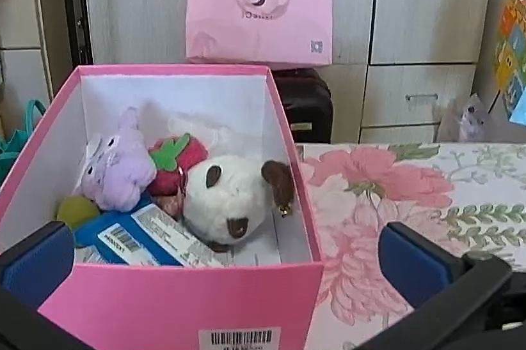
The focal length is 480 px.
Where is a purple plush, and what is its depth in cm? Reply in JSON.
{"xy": [118, 174], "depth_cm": 37.4}
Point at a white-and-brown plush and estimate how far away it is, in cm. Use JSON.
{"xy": [231, 195], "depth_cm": 37.0}
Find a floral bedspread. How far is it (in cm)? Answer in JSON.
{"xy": [491, 198], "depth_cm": 46.0}
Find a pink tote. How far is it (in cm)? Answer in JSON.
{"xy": [256, 4], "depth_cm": 99.9}
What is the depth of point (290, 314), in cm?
26.0
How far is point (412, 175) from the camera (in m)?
0.505
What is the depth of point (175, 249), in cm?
36.1
